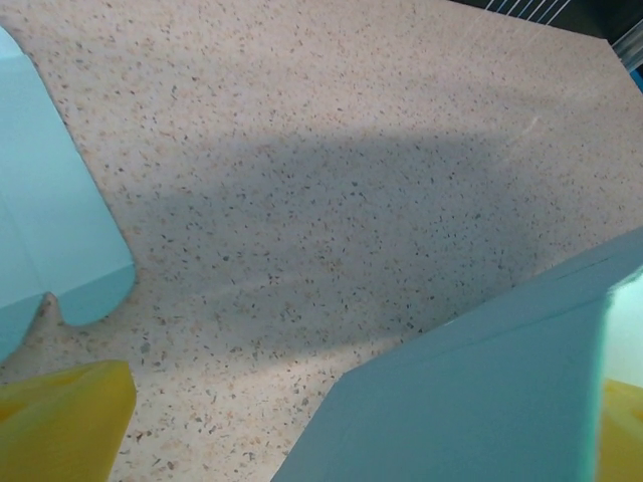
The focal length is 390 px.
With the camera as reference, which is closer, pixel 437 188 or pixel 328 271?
pixel 328 271

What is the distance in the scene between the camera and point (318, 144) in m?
0.287

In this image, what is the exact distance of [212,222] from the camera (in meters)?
0.231

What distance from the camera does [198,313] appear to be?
0.206 metres

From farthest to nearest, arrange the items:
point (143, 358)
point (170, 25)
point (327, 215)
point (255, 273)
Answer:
1. point (170, 25)
2. point (327, 215)
3. point (255, 273)
4. point (143, 358)

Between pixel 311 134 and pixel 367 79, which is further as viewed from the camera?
pixel 367 79

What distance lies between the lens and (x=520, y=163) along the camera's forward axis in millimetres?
367

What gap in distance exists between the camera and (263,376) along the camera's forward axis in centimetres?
20.5

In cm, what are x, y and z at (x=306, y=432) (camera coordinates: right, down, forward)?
(-0.7, 9.4, 19.0)

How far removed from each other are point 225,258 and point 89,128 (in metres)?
0.112

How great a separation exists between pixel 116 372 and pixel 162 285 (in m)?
0.124

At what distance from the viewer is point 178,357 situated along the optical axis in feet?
0.637

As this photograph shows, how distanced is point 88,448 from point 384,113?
1.006 ft

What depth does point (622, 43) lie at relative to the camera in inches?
22.66

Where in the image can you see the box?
[482,392]

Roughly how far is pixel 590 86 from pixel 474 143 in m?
0.264

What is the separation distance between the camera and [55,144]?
0.216 metres

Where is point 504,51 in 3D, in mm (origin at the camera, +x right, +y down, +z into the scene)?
(213, -219, 450)
